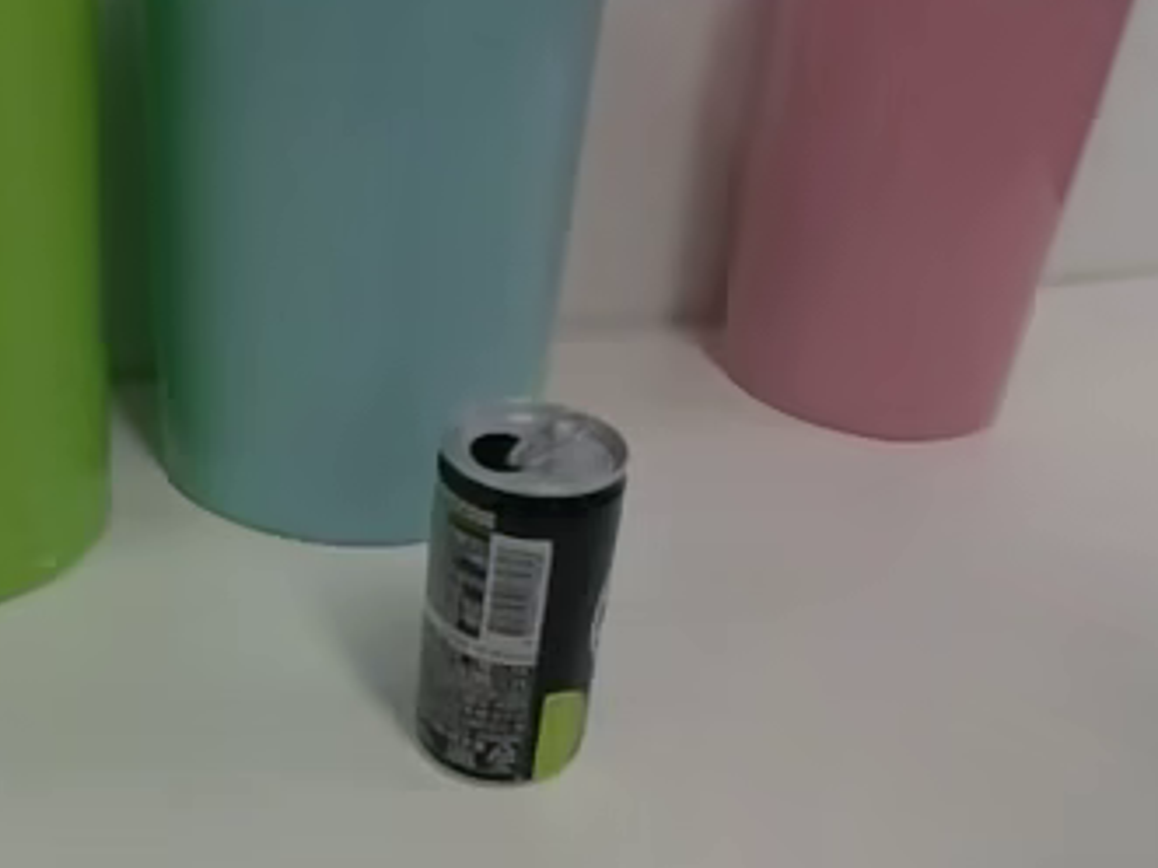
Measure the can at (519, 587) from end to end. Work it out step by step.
Real span ≈ 11.2 cm
Edges: (500, 782), (538, 402)
Span in the image = √((538 − 500)² + (782 − 402)²) = 382 px
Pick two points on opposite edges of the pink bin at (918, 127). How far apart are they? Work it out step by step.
Real span ≈ 14.7 cm
Edges: (754, 130), (1063, 208)
Span in the image = √((1063 − 754)² + (208 − 130)²) = 319 px
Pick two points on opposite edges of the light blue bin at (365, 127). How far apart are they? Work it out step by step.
Real span ≈ 14.0 cm
Edges: (152, 159), (563, 223)
Span in the image = √((563 − 152)² + (223 − 159)²) = 416 px
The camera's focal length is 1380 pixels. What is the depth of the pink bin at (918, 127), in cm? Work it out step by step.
Distance = focal length × real span / span in the image = 1380 × 14.7 / 319 = 63.6 cm
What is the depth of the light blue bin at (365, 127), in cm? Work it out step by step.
Distance = focal length × real span / span in the image = 1380 × 14.0 / 416 = 46.4 cm
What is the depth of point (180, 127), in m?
0.45
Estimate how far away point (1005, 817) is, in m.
0.43
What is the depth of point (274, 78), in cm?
41.9
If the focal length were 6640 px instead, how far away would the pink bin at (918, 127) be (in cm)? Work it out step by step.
Distance = focal length × real span / span in the image = 6640 × 14.7 / 319 = 306.0 cm
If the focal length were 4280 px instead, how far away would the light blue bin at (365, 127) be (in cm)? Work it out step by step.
Distance = focal length × real span / span in the image = 4280 × 14.0 / 416 = 144.0 cm
